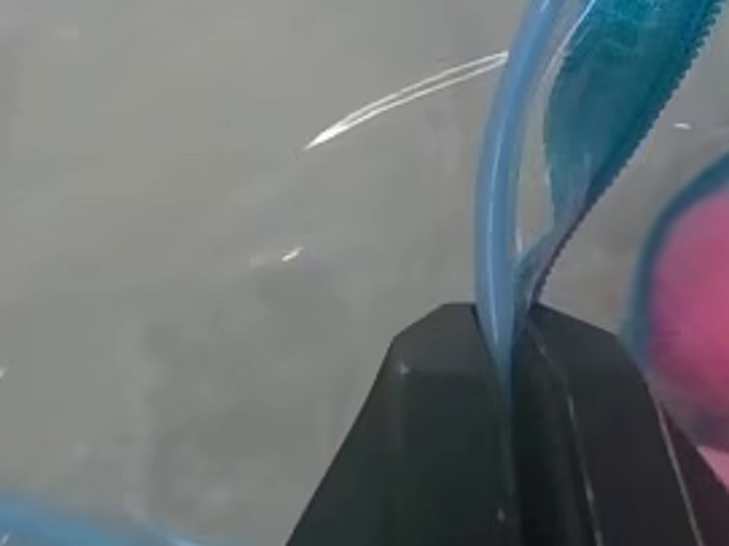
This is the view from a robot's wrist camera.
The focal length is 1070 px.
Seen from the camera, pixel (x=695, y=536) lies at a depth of 64 mm.
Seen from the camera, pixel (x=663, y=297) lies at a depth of 127 mm.
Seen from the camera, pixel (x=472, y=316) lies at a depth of 89 mm.
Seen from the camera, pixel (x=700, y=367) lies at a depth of 120 mm.
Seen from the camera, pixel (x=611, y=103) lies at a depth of 98 mm.
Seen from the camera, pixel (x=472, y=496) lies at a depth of 68 mm.
